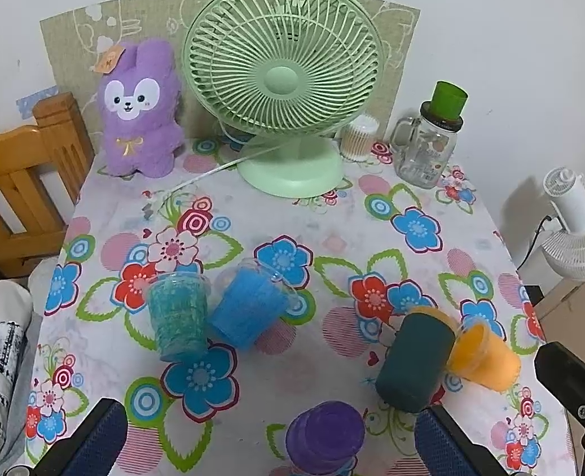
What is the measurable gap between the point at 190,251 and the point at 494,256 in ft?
1.561

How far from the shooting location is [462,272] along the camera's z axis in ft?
1.557

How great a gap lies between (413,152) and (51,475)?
590 mm

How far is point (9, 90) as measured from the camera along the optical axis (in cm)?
42.9

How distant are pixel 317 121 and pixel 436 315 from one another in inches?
10.17

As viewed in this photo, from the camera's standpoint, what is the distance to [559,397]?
0.317ft

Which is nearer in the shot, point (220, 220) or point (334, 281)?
point (334, 281)

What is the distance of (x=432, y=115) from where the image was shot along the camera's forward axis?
1.617 ft

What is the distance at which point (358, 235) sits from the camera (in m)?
0.495

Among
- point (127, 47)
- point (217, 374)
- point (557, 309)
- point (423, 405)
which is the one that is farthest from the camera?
point (557, 309)

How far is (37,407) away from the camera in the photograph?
28.4 cm

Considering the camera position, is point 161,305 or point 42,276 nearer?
point 161,305

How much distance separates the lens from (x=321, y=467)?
252 millimetres

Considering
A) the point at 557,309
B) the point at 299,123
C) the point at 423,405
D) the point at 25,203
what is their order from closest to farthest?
1. the point at 423,405
2. the point at 299,123
3. the point at 25,203
4. the point at 557,309

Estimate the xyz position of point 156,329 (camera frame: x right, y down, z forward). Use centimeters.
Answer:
(-13.8, 9.0, 32.3)

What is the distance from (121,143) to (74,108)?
13.0 centimetres

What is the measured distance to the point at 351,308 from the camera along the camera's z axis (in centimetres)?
41.6

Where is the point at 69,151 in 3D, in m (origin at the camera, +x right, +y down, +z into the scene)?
(-0.388, -0.174, 0.514)

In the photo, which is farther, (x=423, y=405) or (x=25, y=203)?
(x=25, y=203)

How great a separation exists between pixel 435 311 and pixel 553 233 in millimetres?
611

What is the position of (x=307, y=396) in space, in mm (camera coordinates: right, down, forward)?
(17, 166, 340)

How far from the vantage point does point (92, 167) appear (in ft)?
1.801

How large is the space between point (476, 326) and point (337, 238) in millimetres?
224
